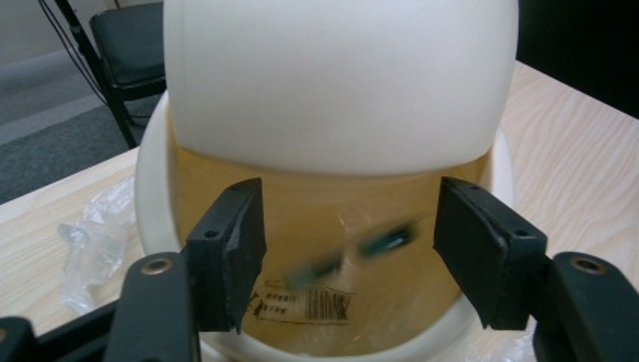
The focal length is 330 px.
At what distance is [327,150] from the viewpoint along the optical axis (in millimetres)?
72

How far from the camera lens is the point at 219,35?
7.3 cm

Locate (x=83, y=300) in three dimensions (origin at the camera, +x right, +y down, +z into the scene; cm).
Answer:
(-15.2, 7.8, 21.0)

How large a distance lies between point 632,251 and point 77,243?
436 mm

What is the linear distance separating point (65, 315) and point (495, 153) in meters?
0.27

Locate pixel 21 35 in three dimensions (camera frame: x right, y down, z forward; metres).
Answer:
(-0.959, -0.469, 1.052)

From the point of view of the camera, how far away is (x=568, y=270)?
61mm

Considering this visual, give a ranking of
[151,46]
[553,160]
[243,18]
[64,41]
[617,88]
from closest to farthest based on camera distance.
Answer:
[243,18] → [553,160] → [617,88] → [151,46] → [64,41]

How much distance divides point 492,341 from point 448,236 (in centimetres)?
18.7

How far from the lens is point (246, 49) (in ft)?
0.24

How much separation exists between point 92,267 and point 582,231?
395 millimetres

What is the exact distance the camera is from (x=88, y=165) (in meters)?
1.13

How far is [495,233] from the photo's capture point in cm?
7.2

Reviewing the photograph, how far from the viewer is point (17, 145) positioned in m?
1.17

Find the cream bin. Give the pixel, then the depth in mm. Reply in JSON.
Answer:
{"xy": [149, 196], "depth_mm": 91}

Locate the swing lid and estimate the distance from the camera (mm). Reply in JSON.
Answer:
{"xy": [339, 74], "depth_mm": 73}

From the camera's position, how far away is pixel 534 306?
0.07 metres

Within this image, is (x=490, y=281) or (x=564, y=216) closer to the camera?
(x=490, y=281)

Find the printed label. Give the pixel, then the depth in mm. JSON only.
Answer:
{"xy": [305, 300], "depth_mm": 223}

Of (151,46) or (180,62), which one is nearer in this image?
(180,62)
